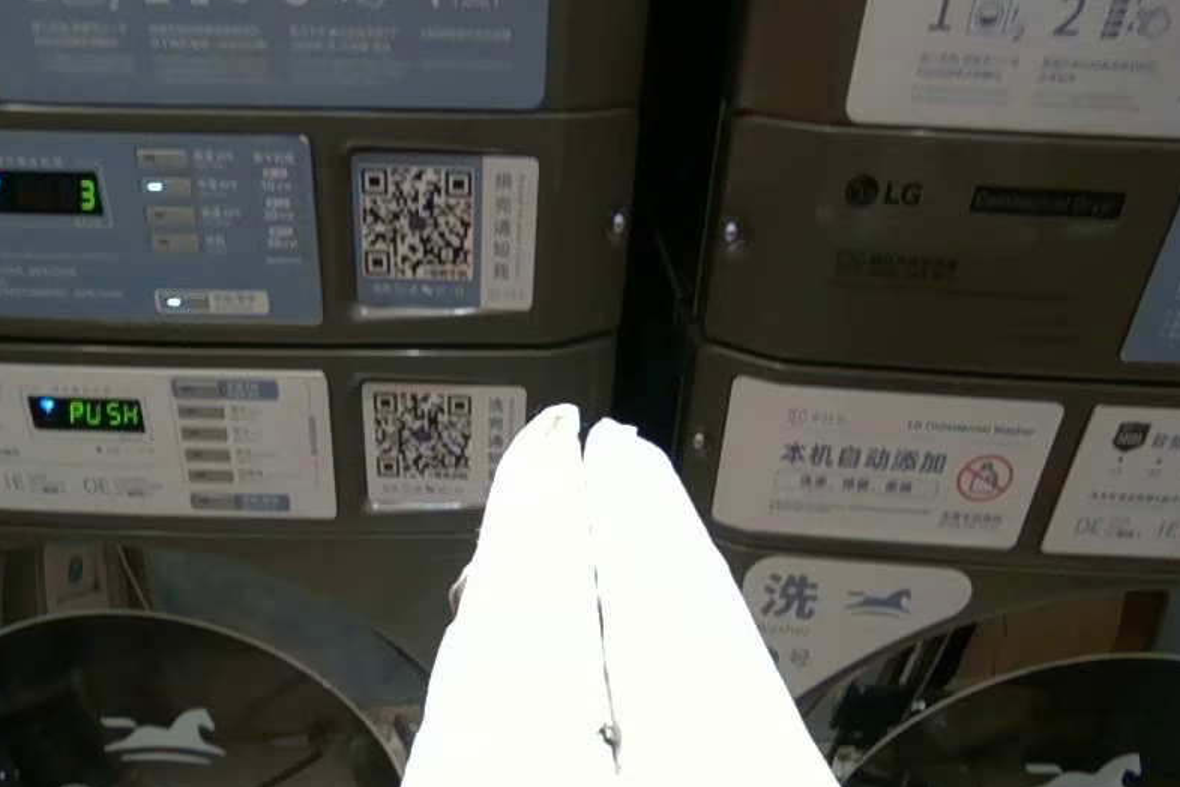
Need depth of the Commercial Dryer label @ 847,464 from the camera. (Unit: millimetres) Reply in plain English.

In this image, the depth of the Commercial Dryer label @ 847,464 is roughly 610 millimetres.

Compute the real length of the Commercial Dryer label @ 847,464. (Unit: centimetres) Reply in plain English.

Tip to tip, the Commercial Dryer label @ 847,464 measures about 19.5 centimetres.

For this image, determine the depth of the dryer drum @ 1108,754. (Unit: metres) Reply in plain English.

In camera coordinates, the dryer drum @ 1108,754 has a depth of 0.755 metres.

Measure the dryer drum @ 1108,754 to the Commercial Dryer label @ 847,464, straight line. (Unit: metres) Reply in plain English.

In the real scene, the dryer drum @ 1108,754 and the Commercial Dryer label @ 847,464 are separated by 0.369 metres, point to point.

